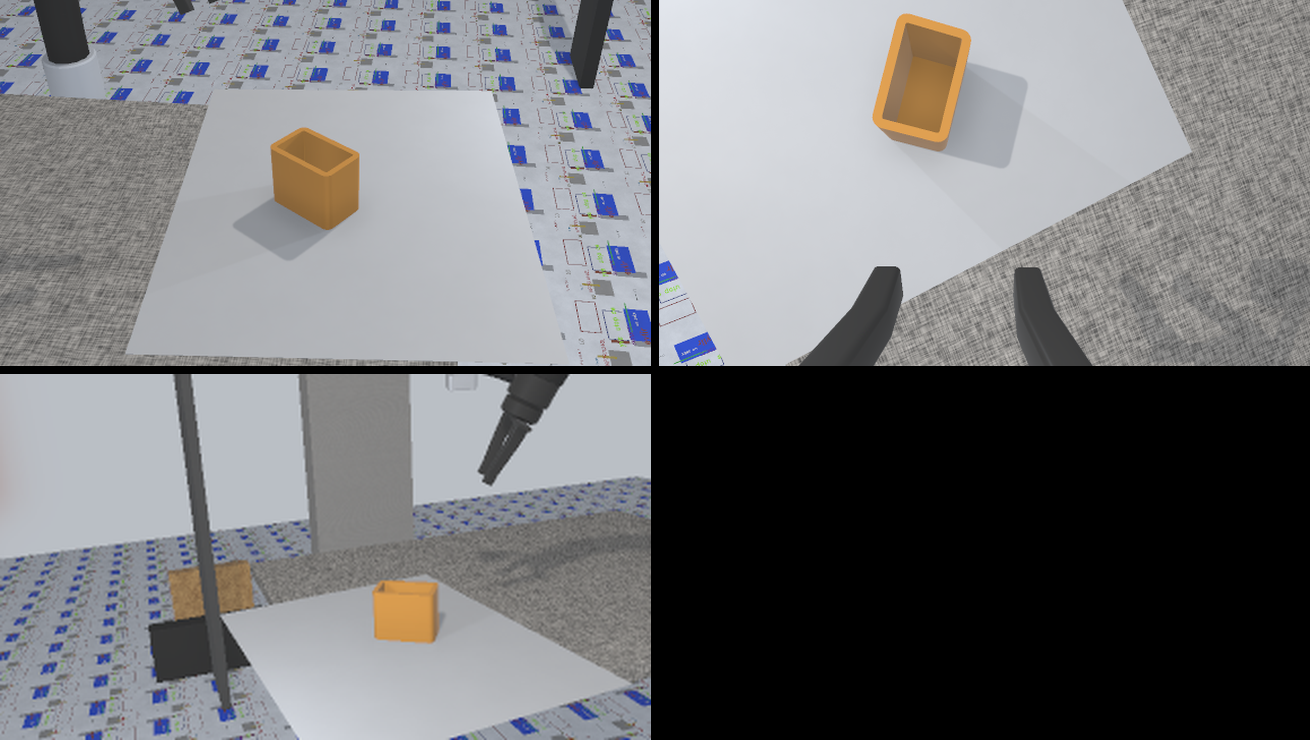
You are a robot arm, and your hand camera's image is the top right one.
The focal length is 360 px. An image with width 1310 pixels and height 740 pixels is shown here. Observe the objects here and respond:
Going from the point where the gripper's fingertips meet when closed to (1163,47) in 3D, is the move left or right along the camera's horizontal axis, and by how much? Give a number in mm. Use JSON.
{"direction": "right", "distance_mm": 216}

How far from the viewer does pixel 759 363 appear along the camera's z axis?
35.7 cm

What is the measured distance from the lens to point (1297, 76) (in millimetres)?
433

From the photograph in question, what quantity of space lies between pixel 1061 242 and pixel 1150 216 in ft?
0.358

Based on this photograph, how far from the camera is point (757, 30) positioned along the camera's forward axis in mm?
360

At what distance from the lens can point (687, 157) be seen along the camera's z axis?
35.1 cm

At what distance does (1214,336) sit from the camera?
1.366 ft

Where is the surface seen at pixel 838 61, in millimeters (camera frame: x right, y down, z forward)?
(-150, -125, 369)

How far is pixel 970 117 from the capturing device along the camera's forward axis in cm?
38.5

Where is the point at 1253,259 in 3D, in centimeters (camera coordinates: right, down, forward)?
(31.8, 9.1, 42.3)

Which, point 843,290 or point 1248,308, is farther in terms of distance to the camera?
point 1248,308

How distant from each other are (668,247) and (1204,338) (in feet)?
1.896

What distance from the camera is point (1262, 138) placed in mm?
426

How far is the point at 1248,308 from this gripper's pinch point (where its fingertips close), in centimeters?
44.5

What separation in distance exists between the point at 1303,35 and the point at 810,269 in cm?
62.7

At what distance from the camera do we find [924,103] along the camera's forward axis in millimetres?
376

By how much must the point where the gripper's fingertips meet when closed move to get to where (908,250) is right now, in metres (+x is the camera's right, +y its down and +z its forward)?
(-0.069, 0.033, 0.241)

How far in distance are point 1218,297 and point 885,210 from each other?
39.4 centimetres

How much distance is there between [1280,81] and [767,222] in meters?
0.600

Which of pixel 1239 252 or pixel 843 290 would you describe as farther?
pixel 1239 252

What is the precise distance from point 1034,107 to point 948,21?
0.423 ft

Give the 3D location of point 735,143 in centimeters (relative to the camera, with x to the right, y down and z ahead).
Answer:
(-24.7, -3.9, 35.6)

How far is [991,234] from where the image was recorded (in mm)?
386

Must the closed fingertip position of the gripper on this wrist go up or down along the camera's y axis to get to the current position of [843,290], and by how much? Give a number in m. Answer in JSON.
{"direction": "down", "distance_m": 0.072}
